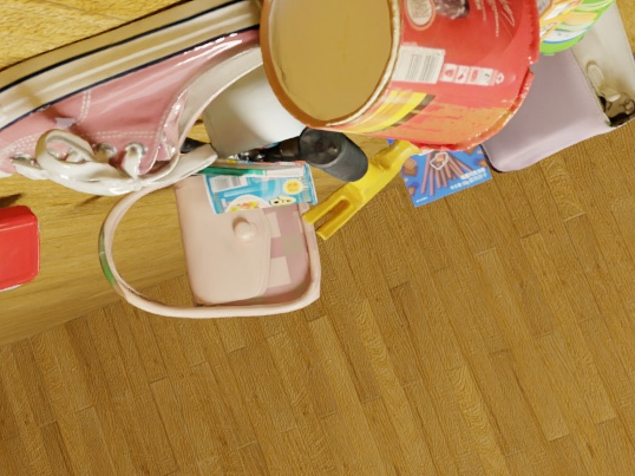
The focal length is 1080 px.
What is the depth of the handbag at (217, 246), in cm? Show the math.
Opposite edges: (99, 250), (318, 242)
Physical size ≈ 24.0 cm
Size in pixels = √((318 − 99)² + (250 − 242)²) = 219 px
Distance = focal length × physical size ÷ size in pixels = 1080 × 24.0 ÷ 219 = 118.4 cm
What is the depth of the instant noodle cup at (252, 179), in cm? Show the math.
Opposite edges: (205, 184), (311, 174)
Physical size ≈ 11.2 cm
Size in pixels = √((311 − 205)² + (184 − 174)²) = 106 px
Distance = focal length × physical size ÷ size in pixels = 1080 × 11.2 ÷ 106 = 114.1 cm
